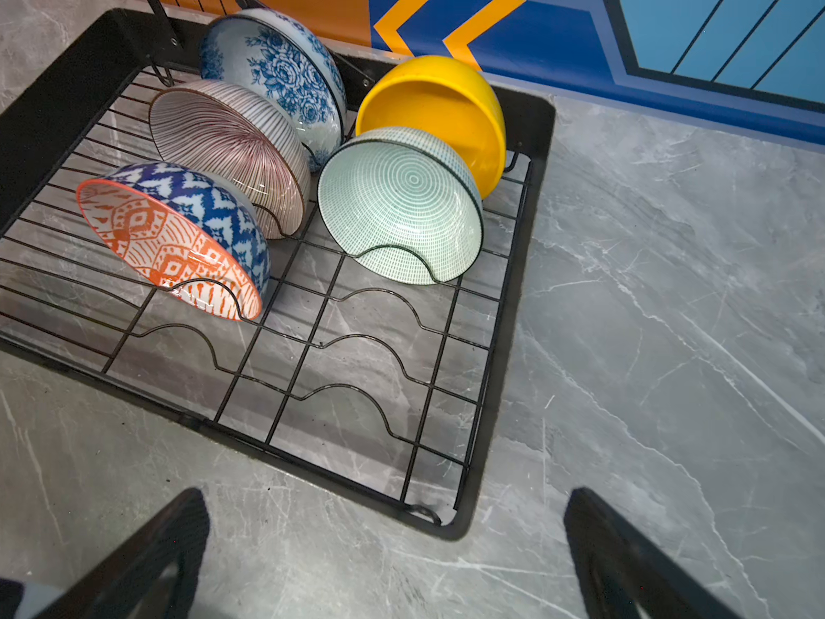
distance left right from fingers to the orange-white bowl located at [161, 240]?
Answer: 16.7 cm left
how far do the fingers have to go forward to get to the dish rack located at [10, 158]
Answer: 25.1 cm
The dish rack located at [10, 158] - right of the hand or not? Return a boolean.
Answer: false
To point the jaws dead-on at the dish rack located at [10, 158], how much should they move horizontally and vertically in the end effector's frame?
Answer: 31.0 cm left, 5.7 cm up
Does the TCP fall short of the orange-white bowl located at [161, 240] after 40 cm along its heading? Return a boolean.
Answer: false
